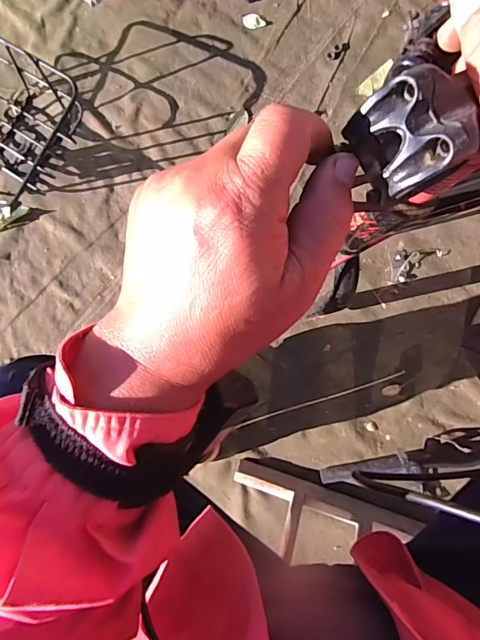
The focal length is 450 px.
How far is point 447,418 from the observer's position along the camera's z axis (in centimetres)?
73.4

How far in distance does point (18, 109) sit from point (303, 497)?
0.858 metres

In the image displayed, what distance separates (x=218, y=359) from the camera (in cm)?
19.5

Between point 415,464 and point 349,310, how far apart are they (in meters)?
0.260

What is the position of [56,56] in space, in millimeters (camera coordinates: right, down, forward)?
(-343, -493, 790)

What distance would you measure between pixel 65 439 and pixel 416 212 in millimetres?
268

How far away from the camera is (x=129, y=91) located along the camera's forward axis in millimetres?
787

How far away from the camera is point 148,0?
768 millimetres

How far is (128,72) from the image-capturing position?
2.564 feet

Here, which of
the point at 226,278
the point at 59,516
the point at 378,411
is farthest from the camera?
the point at 378,411

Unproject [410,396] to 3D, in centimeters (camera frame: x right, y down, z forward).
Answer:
(27.6, 12.0, 74.7)

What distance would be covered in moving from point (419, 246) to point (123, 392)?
0.667m

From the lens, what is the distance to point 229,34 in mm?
761

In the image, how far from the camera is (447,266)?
733 millimetres

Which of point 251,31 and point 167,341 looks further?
point 251,31

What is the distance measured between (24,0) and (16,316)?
60.3cm

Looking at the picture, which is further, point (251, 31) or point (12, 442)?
point (251, 31)

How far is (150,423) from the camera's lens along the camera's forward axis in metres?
0.195

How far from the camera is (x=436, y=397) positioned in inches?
29.17

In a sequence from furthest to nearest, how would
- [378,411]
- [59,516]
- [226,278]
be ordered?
1. [378,411]
2. [59,516]
3. [226,278]

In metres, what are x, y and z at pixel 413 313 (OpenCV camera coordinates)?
(0.283, -0.013, 0.741)

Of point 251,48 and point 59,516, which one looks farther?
point 251,48

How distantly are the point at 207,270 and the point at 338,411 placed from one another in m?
0.636
